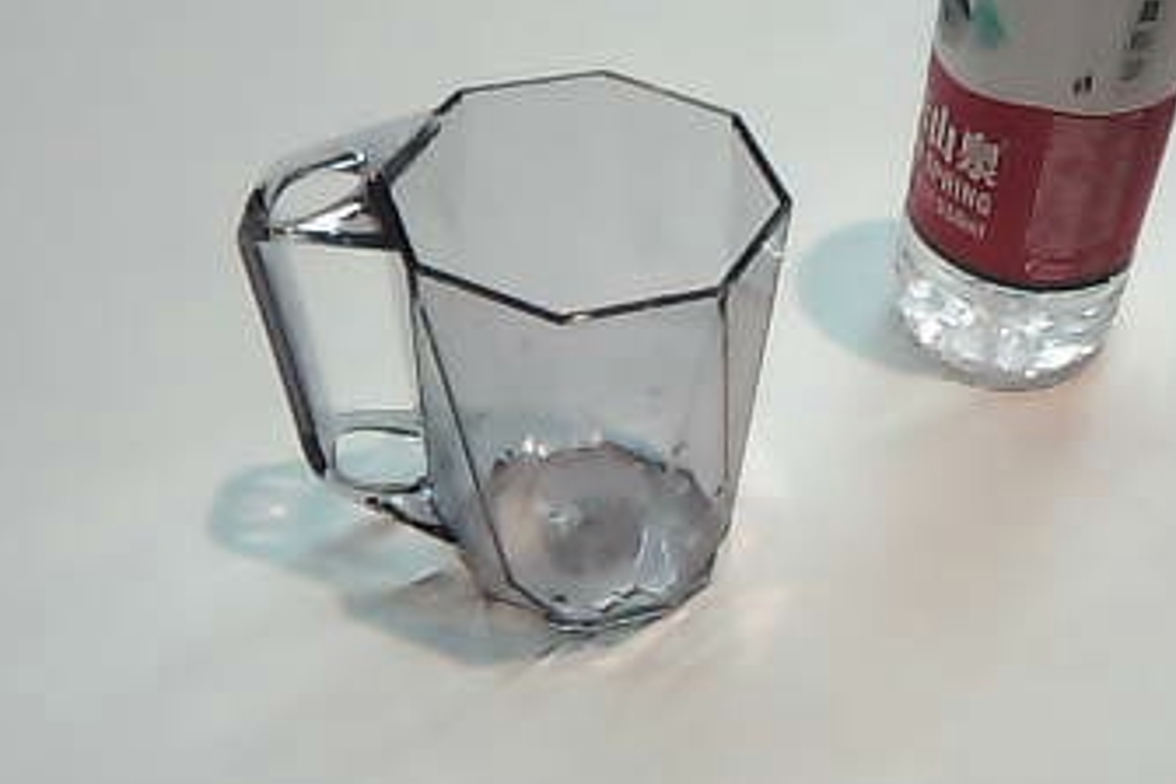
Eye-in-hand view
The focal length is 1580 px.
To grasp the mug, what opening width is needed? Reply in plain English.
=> roughly 10.4cm
